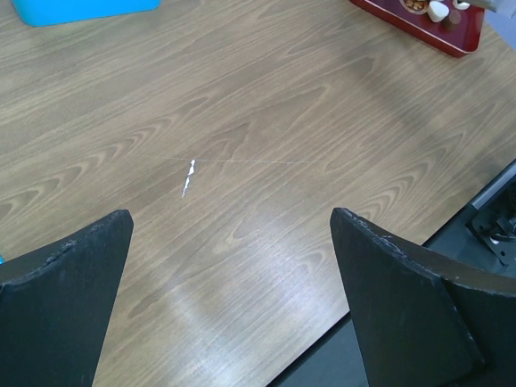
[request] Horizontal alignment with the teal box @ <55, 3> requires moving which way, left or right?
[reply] Left, judging by the image.
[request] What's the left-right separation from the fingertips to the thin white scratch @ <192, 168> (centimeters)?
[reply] It's 4.7 centimeters to the left.
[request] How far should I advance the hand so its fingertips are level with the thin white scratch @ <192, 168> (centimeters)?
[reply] 19.0 centimeters in the pointing direction.
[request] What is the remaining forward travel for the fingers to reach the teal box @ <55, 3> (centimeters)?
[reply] 34.4 centimeters from the fingertips.
